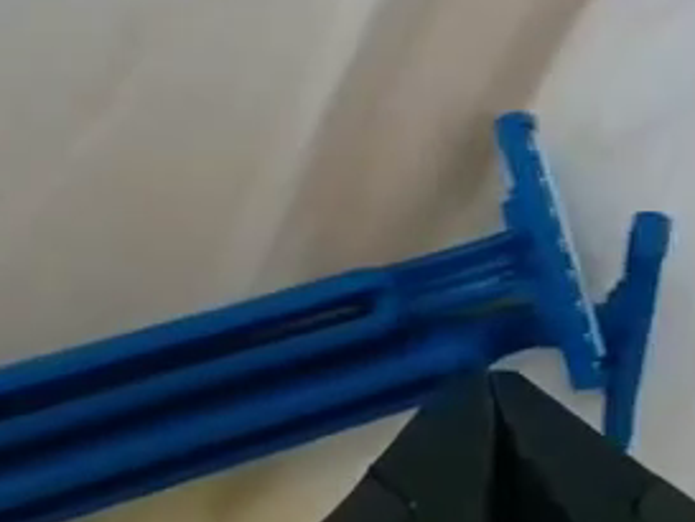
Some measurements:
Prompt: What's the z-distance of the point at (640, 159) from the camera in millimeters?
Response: roughly 137 mm

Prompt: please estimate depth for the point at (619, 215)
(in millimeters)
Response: roughly 139 mm

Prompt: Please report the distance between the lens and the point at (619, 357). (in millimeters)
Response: roughly 129 mm

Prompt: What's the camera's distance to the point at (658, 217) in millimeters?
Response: roughly 133 mm

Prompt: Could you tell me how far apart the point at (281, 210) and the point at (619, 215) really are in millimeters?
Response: roughly 59 mm

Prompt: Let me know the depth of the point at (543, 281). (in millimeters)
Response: roughly 119 mm

